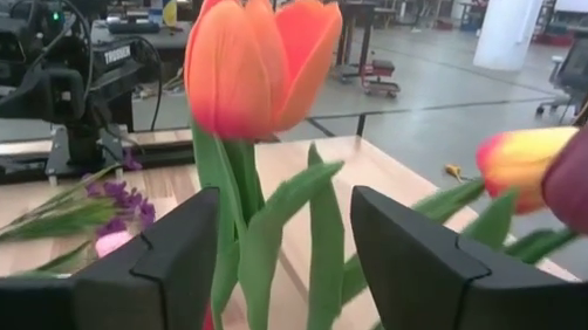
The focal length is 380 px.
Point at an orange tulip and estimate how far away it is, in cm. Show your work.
Position in the image: (518, 152)
Opposite edges: (483, 143), (545, 170)
Apparent span = sqrt((545 - 483)^2 + (170 - 143)^2) = 68 px
Actual span ≈ 2.5 cm
Depth = focal length * actual span / apparent span = 380 * 2.5 / 68 = 14.0 cm
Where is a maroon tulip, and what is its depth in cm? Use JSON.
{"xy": [582, 180], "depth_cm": 11.6}
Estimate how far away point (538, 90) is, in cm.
413.7
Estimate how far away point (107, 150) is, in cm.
67.3
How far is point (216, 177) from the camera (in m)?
0.166
